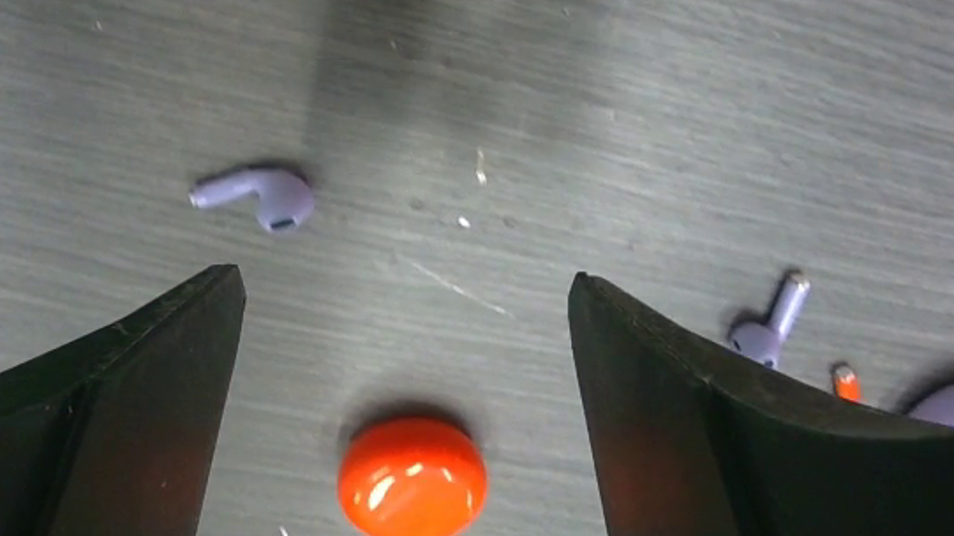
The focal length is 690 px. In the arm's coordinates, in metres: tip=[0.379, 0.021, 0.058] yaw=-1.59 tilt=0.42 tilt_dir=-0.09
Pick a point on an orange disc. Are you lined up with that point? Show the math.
Orange disc: at (415, 475)
Where the gripper would land: (399, 197)
Gap right in the image ≈ 0.006 m
Gap up in the image ≈ -0.087 m
Image right, in the arm's axes = (cos(yaw), sin(yaw)) = (cos(-1.59), sin(-1.59)) = (-0.019, -1.000)
Image up, in the arm's axes = (-sin(yaw), cos(yaw)) = (1.000, -0.019)
Move = gap right × image right + gap up × image up = 0.006 × (-0.019, -1.000) + (-0.087) × (1.000, -0.019) = (-0.087, -0.004) m
New position = tip + move = (0.379, 0.021) + (-0.087, -0.004) = (0.292, 0.017) m
Length of the move = √((-0.087)² + (-0.004)²) = 0.087 m
Lined up (within 0.02 m)? 0.087 ≥ 0.02, so no
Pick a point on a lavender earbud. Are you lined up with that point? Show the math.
Lavender earbud: at (284, 196)
Where the gripper would land: (399, 197)
Gap right in the image ≈ -0.030 m
Gap up in the image ≈ 0.002 m
Image right, in the arm's axes = (cos(yaw), sin(yaw)) = (cos(-1.59), sin(-1.59)) = (-0.019, -1.000)
Image up, in the arm's axes = (-sin(yaw), cos(yaw)) = (1.000, -0.019)
Move = gap right × image right + gap up × image up = -0.030 × (-0.019, -1.000) + 0.002 × (1.000, -0.019) = (0.003, 0.030) m
New position = tip + move = (0.379, 0.021) + (0.003, 0.030) = (0.382, 0.051) m
Length of the move = √(0.003² + 0.030²) = 0.030 m
Lined up (within 0.02 m)? 0.030 ≥ 0.02, so no
